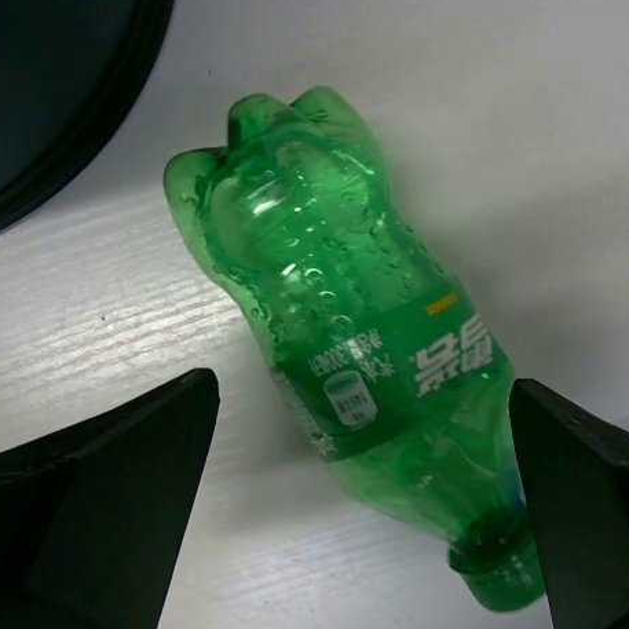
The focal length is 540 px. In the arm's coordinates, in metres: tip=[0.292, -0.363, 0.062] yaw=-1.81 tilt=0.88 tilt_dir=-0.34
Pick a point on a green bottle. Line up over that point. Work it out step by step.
Green bottle: at (390, 370)
Spot straight below the gripper: (360, 388)
Gap right in the image ≈ 0.007 m
Gap up in the image ≈ 0.006 m
Image right, in the arm's axes = (cos(yaw), sin(yaw)) = (cos(-1.81), sin(-1.81)) = (-0.237, -0.972)
Image up, in the arm's axes = (-sin(yaw), cos(yaw)) = (0.972, -0.237)
Move = gap right × image right + gap up × image up = 0.007 × (-0.237, -0.972) + 0.006 × (0.972, -0.237) = (0.004, -0.008) m
New position = tip + move = (0.292, -0.363) + (0.004, -0.008) = (0.296, -0.371) m
Length of the move = √(0.004² + (-0.008)²) = 0.009 m
Lined up before moving (within 0.02 m)? 0.009 < 0.02, so yes
